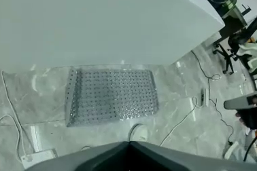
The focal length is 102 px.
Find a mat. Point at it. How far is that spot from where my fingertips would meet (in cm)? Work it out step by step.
Where the fingertips would meet: pixel (136, 141), depth ≈ 11.0 cm
Mat: pixel (111, 93), depth ≈ 66.8 cm
Ahead = object depth − fingertip depth = 66.8 − 11.0 = 55.8 cm
Right of the fingertips ≈ -12.2 cm
Down from the fingertips ≈ -5.3 cm
Straight-line distance = √(ahead² + right² + down²) = √(55.8² + (-12.2)² + (-5.3)²) = 57.4 cm
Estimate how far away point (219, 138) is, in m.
0.967
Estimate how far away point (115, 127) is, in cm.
62.8
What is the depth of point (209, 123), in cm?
95.0
